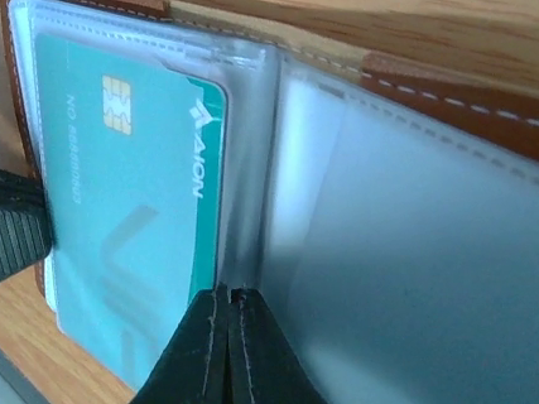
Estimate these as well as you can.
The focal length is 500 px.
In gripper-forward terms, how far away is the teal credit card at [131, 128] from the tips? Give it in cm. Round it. 2
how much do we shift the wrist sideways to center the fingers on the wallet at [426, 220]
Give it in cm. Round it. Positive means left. -3
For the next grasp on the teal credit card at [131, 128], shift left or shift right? left
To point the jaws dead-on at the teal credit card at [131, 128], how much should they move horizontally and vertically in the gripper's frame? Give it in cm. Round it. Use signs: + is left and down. 2, -3
